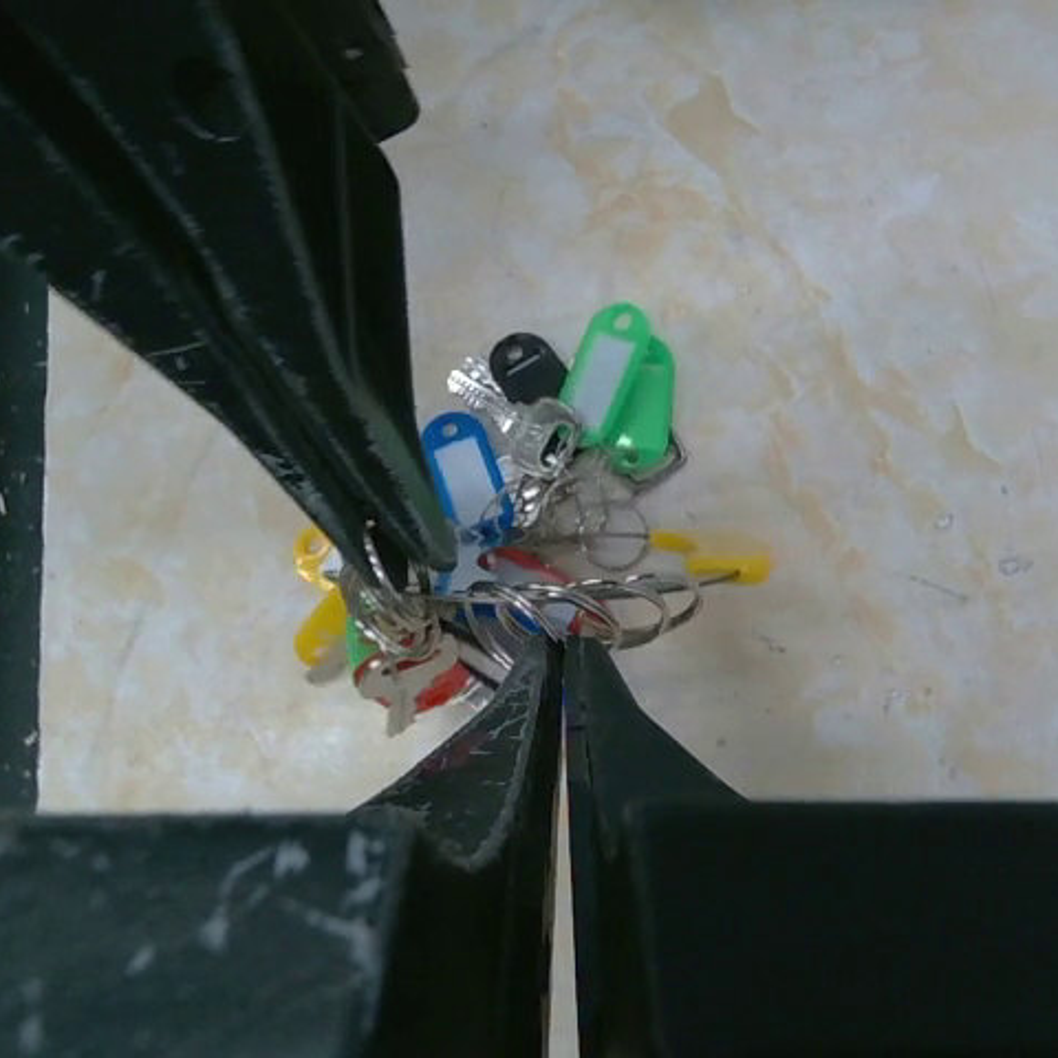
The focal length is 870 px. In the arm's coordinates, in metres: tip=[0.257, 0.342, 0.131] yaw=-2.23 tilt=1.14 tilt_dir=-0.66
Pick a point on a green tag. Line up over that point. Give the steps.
Green tag: pixel (616, 342)
Going straight down, the gripper lands at: (577, 705)
Error right in the picture ~ 0.012 m
Error up in the picture ~ 0.110 m
Picture right, in the arm's axes = (cos(yaw), sin(yaw)) = (cos(-2.23), sin(-2.23)) = (-0.612, -0.790)
Picture up, in the arm's axes = (-sin(yaw), cos(yaw)) = (0.790, -0.612)
Move = error right * picture right + error up * picture up = 0.012 * (-0.612, -0.790) + 0.110 * (0.790, -0.612) = (0.080, -0.077) m
Target = tip + move = (0.257, 0.342) + (0.080, -0.077) = (0.337, 0.265) m
Length of the move = sqrt(0.080**2 + (-0.077)**2) = 0.111 m
Already lined up (within 0.02 m)? 0.111 >= 0.02, so no
